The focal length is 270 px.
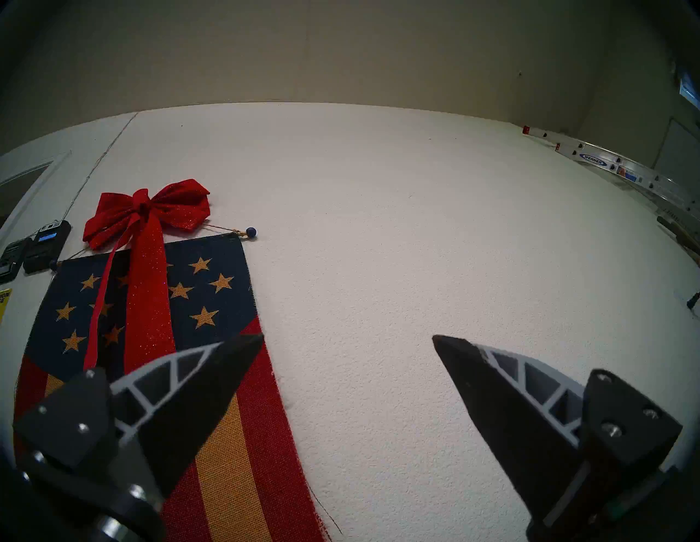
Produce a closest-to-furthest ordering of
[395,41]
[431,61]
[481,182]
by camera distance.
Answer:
[481,182] < [395,41] < [431,61]

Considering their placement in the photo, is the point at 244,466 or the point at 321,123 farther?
the point at 321,123

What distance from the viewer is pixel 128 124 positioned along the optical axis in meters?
1.005

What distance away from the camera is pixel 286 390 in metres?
0.291

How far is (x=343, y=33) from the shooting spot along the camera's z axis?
4.477 ft

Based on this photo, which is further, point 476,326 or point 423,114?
point 423,114

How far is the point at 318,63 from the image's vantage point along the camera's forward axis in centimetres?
143.7

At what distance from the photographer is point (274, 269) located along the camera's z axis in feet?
1.432

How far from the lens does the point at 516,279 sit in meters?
0.504

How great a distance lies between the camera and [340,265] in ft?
1.533

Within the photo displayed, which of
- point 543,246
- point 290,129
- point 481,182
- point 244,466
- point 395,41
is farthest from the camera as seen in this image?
point 395,41

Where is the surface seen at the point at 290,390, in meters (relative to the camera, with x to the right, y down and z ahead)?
(-0.066, 0.138, 0.292)

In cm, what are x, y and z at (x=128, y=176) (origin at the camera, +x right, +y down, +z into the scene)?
(-59.2, -25.1, 62.6)

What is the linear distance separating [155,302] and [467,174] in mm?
1006

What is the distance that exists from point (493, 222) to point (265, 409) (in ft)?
2.237

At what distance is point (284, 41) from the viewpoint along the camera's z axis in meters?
1.285

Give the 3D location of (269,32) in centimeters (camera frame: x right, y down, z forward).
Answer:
(-42.4, -127.2, 121.9)

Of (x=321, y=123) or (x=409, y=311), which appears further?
(x=321, y=123)

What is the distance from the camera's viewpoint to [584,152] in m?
1.607

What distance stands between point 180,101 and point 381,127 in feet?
3.603

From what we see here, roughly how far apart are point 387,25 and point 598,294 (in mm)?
1832

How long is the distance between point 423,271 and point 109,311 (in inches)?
19.74

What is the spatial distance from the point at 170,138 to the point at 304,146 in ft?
1.624
